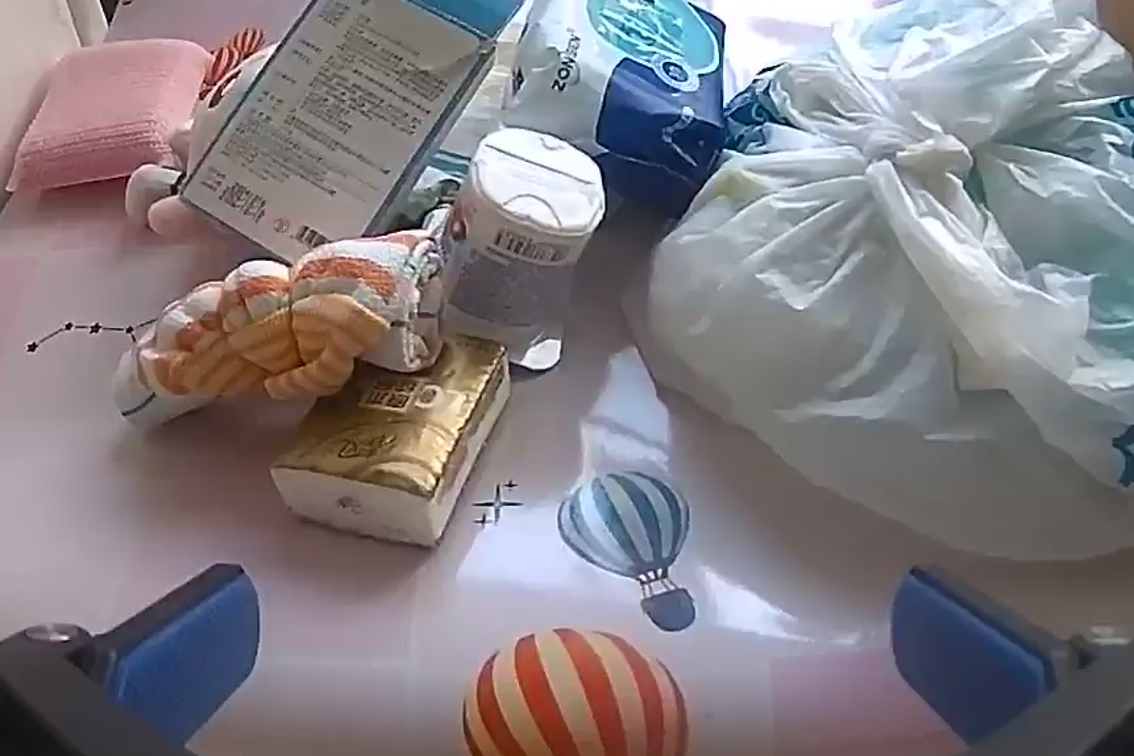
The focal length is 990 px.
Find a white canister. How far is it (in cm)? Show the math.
Position in the image: (522, 245)
Opposite edges: (485, 339), (552, 137)
Size in the image = sqrt((552 - 485)^2 + (339 - 137)^2) = 213 px
True size ≈ 7.0 cm
Distance = focal length * true size / size in the image = 990 * 7.0 / 213 = 32.5 cm
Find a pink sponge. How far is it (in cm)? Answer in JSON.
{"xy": [107, 113], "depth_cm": 40.6}
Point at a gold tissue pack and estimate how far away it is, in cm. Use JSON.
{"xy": [393, 456], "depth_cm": 27.9}
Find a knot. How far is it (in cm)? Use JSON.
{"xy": [912, 156], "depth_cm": 28.8}
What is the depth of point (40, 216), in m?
0.410
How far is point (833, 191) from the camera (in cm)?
29.7
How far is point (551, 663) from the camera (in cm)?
27.3
